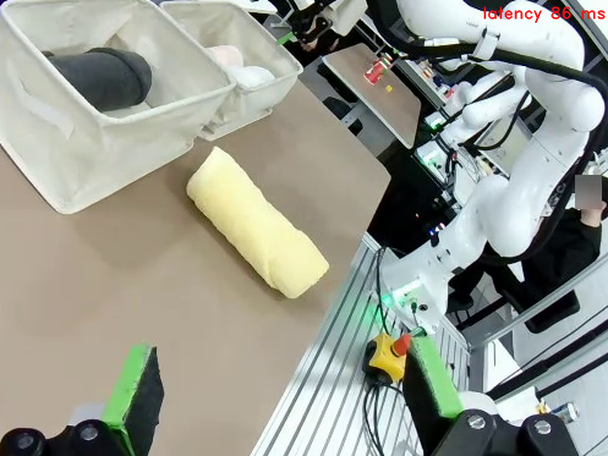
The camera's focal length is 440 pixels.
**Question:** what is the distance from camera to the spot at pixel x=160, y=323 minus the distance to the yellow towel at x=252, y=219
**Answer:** About -11.7 cm

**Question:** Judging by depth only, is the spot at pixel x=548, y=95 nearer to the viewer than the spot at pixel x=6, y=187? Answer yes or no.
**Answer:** No

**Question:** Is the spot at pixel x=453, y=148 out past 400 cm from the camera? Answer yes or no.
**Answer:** No

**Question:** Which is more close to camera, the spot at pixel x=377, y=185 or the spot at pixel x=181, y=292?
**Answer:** The spot at pixel x=181, y=292

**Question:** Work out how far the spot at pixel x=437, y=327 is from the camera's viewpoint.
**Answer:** About 110.9 cm

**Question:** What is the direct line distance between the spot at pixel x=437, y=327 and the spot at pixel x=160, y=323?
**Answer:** About 85.0 cm

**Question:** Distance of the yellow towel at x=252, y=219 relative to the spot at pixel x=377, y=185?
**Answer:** About 59.5 cm

